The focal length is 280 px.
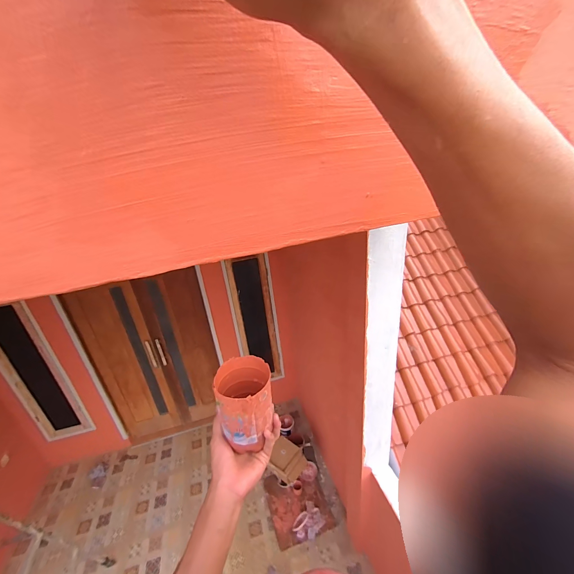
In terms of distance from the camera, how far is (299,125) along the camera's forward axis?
0.750 feet

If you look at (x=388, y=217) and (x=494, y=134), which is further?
(x=388, y=217)

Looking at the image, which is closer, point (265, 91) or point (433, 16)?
point (433, 16)

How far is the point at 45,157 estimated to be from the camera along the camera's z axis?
0.191 metres

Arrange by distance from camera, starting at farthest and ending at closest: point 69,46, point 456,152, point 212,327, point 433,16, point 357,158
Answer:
1. point 212,327
2. point 357,158
3. point 69,46
4. point 456,152
5. point 433,16

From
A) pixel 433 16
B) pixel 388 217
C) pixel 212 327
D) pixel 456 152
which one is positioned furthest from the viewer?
pixel 212 327

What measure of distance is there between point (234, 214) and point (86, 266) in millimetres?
132

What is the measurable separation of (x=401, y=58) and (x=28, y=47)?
0.218m

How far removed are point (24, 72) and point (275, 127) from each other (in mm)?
163

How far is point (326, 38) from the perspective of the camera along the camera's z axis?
0.111 meters

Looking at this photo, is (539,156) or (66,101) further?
(66,101)

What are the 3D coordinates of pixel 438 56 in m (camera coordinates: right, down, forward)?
(0.057, -0.086, 0.107)

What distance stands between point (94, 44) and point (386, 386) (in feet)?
5.171

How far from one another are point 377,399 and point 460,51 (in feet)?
5.154

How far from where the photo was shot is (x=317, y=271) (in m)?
2.904

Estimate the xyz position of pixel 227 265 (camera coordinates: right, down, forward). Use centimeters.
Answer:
(-58.7, -20.6, 268.3)

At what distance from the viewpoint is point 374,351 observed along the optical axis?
135.1cm

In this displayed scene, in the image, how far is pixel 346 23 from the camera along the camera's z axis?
0.105 meters

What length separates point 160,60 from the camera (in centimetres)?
18.9

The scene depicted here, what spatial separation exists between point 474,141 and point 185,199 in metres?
0.195

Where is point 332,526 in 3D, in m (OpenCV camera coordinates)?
(0.346, 1.853, 2.108)

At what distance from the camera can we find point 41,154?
0.189 meters

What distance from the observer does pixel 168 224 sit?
230mm
